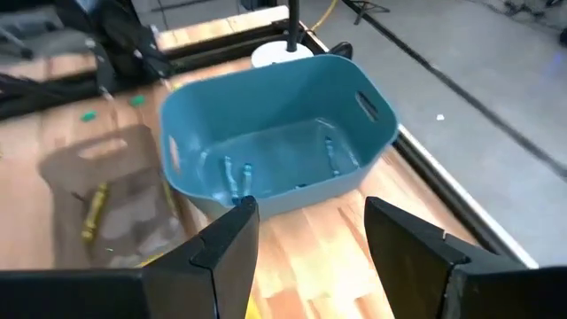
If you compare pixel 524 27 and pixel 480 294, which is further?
pixel 524 27

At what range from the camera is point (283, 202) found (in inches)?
13.89

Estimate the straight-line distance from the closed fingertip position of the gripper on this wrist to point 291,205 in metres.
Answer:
0.27

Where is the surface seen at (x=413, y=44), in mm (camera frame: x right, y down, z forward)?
(957, -882, 2197)

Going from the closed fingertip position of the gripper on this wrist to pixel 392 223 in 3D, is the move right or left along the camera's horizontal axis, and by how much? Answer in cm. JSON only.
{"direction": "right", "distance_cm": 1.9}

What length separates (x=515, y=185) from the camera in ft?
4.68

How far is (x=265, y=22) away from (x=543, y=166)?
166.1 cm

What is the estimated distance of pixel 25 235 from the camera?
38.5 centimetres

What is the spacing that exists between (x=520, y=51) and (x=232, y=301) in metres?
2.84

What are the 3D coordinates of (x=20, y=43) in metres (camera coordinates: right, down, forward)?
(-1.985, -0.853, 2.104)

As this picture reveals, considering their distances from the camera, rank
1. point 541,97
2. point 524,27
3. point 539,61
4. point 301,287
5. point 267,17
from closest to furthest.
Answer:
1. point 301,287
2. point 267,17
3. point 541,97
4. point 539,61
5. point 524,27

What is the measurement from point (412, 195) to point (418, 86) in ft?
5.62

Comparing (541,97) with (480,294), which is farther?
(541,97)

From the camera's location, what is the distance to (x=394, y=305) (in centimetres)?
8.2

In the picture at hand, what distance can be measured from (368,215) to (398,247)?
0.074 feet

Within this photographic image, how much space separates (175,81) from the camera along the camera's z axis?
0.58 m

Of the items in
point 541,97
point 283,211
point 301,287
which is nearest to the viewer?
point 301,287

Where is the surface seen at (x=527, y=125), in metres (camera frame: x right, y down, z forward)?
(1.410, -0.200, 1.678)

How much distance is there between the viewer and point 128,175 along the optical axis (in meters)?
0.44

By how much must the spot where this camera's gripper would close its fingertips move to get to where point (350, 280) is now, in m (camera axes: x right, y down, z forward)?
(0.064, 0.129, 0.238)

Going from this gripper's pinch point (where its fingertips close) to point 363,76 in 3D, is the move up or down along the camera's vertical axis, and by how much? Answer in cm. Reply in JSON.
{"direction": "up", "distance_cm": 13.3}

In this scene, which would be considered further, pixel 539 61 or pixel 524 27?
pixel 524 27

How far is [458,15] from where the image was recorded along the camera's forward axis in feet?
8.12

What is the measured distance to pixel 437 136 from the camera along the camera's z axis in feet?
5.33

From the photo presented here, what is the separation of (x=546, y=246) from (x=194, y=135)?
5.114 feet

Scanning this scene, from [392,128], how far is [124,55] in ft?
1.61

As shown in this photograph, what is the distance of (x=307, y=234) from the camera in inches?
15.10
